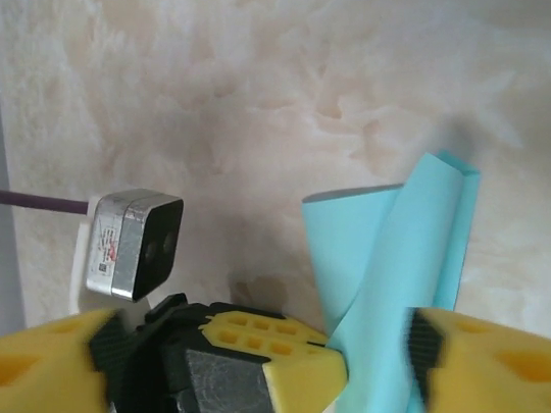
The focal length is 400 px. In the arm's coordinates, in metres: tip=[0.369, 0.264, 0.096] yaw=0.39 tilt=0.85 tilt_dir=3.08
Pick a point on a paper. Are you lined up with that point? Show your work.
Paper: at (389, 246)
Going straight down, the gripper lands at: (416, 255)
Gap right in the image ≈ -0.011 m
Gap up in the image ≈ 0.001 m
Image right, in the arm's axes = (cos(yaw), sin(yaw)) = (cos(0.39), sin(0.39)) = (0.925, 0.380)
Image up, in the arm's axes = (-sin(yaw), cos(yaw)) = (-0.380, 0.925)
Move = gap right × image right + gap up × image up = -0.011 × (0.925, 0.380) + 0.001 × (-0.380, 0.925) = (-0.011, -0.003) m
New position = tip + move = (0.369, 0.264) + (-0.011, -0.003) = (0.358, 0.261) m
Distance to move = √((-0.011)² + (-0.003)²) = 0.011 m
Lined up (within 0.02 m)? 0.011 < 0.02, so yes
